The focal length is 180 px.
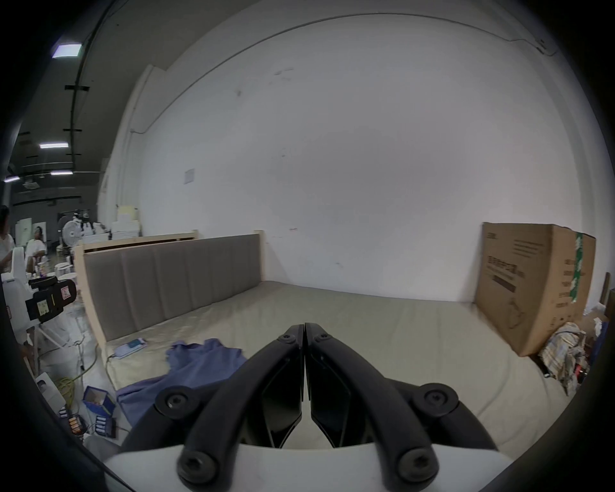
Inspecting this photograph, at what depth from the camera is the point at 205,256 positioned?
877 mm

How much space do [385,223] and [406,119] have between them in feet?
2.333

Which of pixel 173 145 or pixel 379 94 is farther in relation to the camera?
pixel 173 145

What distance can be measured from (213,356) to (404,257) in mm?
1067

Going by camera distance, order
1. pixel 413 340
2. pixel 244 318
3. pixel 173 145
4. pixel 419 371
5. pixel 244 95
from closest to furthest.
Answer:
pixel 419 371 → pixel 413 340 → pixel 244 318 → pixel 244 95 → pixel 173 145

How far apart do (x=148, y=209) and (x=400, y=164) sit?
371.5cm

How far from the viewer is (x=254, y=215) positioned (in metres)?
1.393

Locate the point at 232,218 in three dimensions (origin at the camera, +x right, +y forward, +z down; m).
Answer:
(-0.657, 1.494, -0.241)

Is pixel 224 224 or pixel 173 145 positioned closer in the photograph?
pixel 224 224

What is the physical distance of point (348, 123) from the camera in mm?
1020

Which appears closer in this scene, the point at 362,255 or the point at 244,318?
the point at 244,318

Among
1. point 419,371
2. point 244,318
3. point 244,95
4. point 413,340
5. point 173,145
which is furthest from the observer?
point 173,145

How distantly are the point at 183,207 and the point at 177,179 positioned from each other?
1.409 feet

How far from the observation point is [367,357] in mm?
513

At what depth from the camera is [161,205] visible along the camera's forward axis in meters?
2.112

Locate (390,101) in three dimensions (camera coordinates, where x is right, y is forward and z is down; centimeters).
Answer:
(55.1, 87.9, -96.6)

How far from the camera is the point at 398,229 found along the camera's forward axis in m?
0.989

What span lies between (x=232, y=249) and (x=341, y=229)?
27.37 inches

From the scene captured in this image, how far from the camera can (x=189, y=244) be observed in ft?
2.563

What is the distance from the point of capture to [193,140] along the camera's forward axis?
65.33 inches

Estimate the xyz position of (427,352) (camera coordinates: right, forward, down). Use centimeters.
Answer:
(42.8, 48.3, 37.8)

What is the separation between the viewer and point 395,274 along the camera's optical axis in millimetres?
1023

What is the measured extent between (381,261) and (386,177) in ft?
1.672
